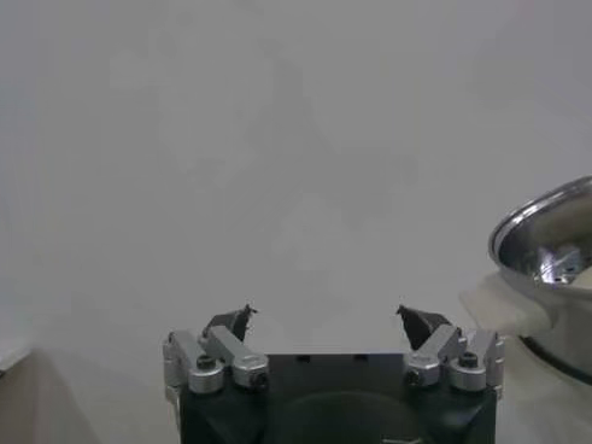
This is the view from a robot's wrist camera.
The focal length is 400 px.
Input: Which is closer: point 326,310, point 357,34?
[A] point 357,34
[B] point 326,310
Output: A
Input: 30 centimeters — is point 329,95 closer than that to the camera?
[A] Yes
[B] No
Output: B
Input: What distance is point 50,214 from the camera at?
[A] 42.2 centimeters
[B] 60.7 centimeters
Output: B
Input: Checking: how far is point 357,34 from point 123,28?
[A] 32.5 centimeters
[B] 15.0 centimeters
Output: A
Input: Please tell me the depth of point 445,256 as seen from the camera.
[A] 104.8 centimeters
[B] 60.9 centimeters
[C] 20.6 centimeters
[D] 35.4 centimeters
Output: B
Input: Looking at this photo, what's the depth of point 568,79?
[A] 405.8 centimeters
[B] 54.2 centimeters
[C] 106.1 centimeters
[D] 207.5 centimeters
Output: B
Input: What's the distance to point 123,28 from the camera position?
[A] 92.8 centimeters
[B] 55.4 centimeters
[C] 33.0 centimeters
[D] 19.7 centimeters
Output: B
